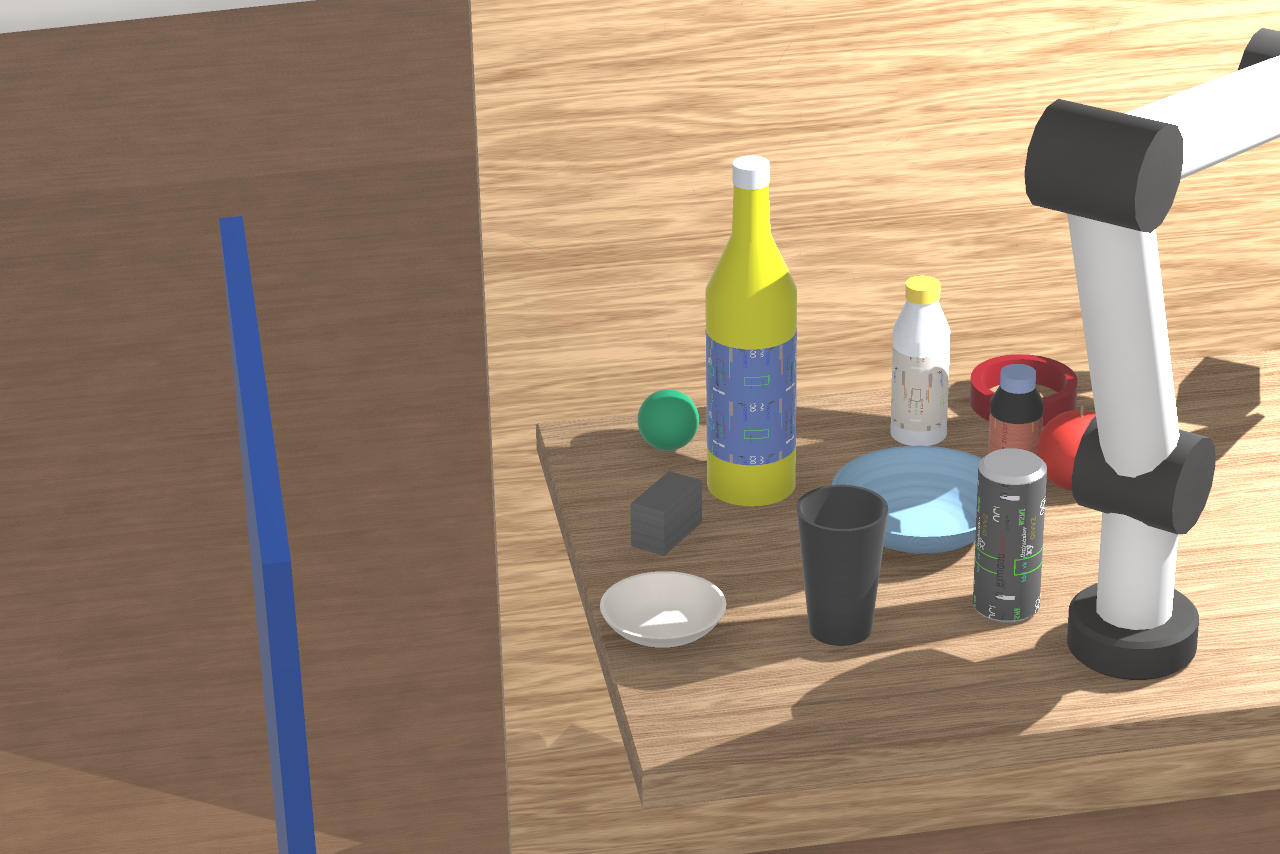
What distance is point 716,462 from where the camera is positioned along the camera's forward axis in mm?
2576

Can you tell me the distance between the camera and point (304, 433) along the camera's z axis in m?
4.199

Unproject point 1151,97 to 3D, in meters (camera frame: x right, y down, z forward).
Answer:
(0.503, -0.324, 2.984)

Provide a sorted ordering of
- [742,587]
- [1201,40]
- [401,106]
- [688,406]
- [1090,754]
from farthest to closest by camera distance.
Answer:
[401,106] → [1201,40] → [688,406] → [742,587] → [1090,754]

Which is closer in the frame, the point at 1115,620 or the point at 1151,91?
the point at 1115,620

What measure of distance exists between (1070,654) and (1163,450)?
207 millimetres

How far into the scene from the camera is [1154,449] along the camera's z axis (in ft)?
7.363

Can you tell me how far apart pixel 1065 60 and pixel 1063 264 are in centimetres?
22.1

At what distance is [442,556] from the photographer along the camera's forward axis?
390.5cm

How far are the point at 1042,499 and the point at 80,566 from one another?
6.079 ft

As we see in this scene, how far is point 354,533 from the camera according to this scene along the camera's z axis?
396.0 cm

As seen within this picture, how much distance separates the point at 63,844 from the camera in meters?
3.379

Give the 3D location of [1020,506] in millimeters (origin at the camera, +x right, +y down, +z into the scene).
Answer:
(295, 62, 2355)

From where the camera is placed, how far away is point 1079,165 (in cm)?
205.4

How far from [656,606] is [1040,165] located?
1.807 feet

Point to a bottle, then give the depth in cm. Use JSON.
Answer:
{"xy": [751, 354], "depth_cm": 250.9}

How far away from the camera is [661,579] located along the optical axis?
244.1cm

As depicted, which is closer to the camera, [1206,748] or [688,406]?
[688,406]
